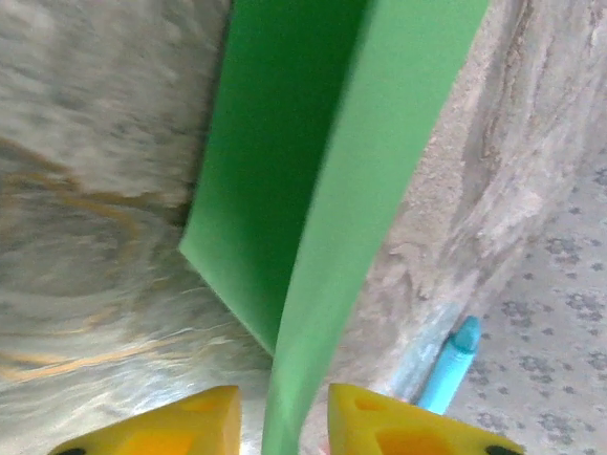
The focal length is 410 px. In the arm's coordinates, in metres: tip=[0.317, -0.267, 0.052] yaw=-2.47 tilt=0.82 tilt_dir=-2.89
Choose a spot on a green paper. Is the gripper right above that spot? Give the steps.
Green paper: pixel (335, 86)
Spot straight below the gripper: (186, 314)
Gap right in the image: about 0.032 m
Gap up in the image: about 0.059 m
Image right, in the arm's axes = (cos(yaw), sin(yaw)) = (cos(-2.47), sin(-2.47)) = (-0.783, -0.622)
Image up, in the arm's axes = (-sin(yaw), cos(yaw)) = (0.622, -0.783)
Move = gap right * image right + gap up * image up = 0.032 * (-0.783, -0.622) + 0.059 * (0.622, -0.783) = (0.012, -0.066) m
Target = tip + move = (0.317, -0.267) + (0.012, -0.066) = (0.329, -0.333) m
Distance to move = sqrt(0.012^2 + (-0.066)^2) = 0.067 m
Lined up (within 0.02 m)? 0.067 >= 0.02, so no
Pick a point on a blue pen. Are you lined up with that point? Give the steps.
Blue pen: pixel (458, 351)
Spot straight below the gripper: (186, 314)
Gap right in the image: about 0.284 m
Gap up in the image: about -0.298 m
Image right, in the arm's axes = (cos(yaw), sin(yaw)) = (cos(-2.47), sin(-2.47)) = (-0.783, -0.622)
Image up, in the arm's axes = (-sin(yaw), cos(yaw)) = (0.622, -0.783)
Move = gap right * image right + gap up * image up = 0.284 * (-0.783, -0.622) + (-0.298) * (0.622, -0.783) = (-0.408, 0.057) m
Target = tip + move = (0.317, -0.267) + (-0.408, 0.057) = (-0.091, -0.210) m
Distance to move = sqrt((-0.408)^2 + 0.057^2) = 0.412 m
Lined up (within 0.02 m)? 0.412 >= 0.02, so no
